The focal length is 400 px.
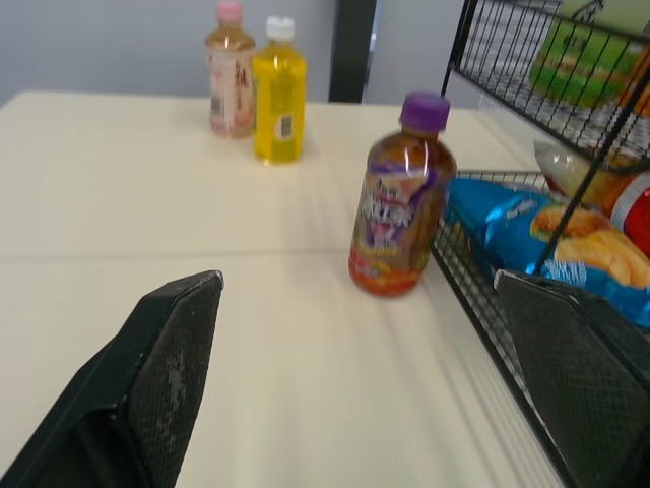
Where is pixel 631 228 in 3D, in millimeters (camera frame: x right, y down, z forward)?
(234, -13, 302)

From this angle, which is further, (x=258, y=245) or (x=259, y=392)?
(x=258, y=245)

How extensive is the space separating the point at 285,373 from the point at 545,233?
0.648ft

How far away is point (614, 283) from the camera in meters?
0.25

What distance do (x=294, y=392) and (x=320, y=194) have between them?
0.24 meters

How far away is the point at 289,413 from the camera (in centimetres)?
24.1

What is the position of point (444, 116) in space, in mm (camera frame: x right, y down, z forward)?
(74, -80, 249)

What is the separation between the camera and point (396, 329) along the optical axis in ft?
0.98

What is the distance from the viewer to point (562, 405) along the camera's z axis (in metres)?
0.07

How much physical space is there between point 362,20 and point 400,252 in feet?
1.96

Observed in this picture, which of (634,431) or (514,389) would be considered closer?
(634,431)

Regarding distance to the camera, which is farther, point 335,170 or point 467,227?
point 335,170

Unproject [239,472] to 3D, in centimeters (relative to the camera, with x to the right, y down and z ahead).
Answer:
(-4.7, 12.2, 21.3)

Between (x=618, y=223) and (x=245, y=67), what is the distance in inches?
16.33

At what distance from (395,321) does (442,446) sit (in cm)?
9.5

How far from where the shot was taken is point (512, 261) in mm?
271

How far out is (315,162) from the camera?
499 mm

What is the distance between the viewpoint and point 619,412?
0.203 ft

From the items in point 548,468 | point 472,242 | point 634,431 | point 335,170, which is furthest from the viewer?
point 335,170

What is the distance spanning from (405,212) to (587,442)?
0.703 ft

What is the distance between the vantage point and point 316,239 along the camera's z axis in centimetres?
37.8

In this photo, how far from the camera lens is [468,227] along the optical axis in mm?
330

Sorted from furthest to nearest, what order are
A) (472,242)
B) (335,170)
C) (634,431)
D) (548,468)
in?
(335,170) → (472,242) → (548,468) → (634,431)
